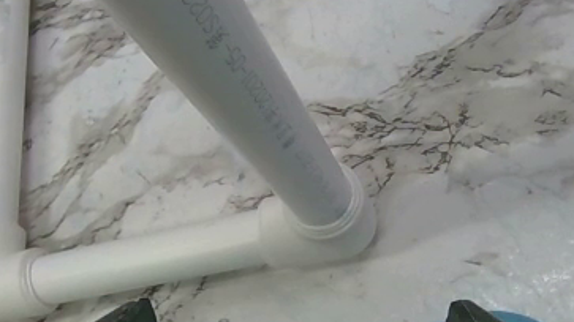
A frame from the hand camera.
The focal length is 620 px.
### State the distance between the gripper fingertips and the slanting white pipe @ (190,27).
~6.9 cm

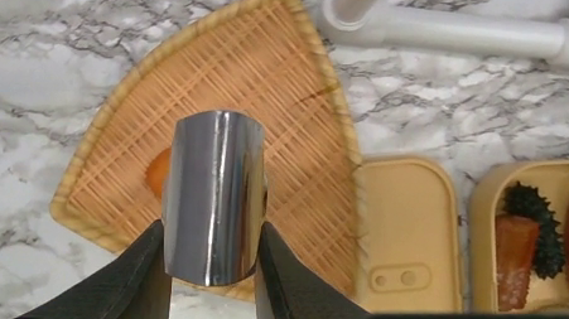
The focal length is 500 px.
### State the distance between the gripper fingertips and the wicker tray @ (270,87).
~23.5 cm

